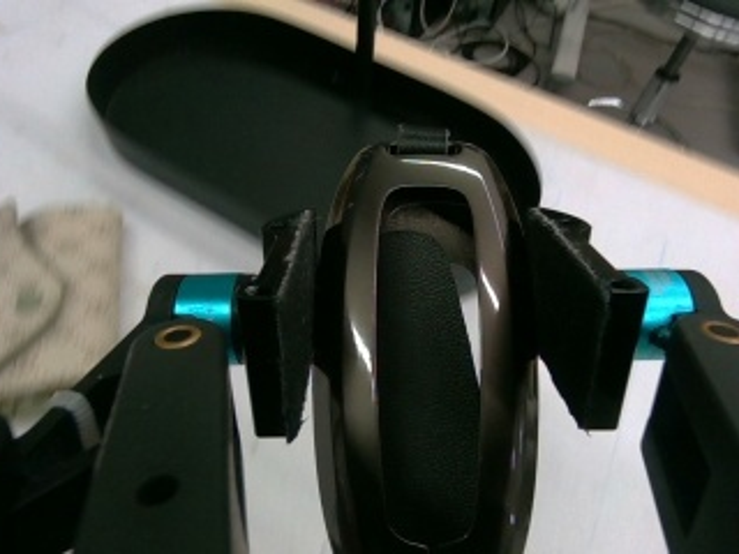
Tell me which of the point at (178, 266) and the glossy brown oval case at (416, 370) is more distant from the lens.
The point at (178, 266).
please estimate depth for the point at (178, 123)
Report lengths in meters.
0.335 m.
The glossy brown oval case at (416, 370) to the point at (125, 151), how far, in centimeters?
26.8 cm.
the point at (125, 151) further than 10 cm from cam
Yes.
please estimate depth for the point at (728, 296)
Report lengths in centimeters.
29.1 cm.
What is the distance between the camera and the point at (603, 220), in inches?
12.5 in.
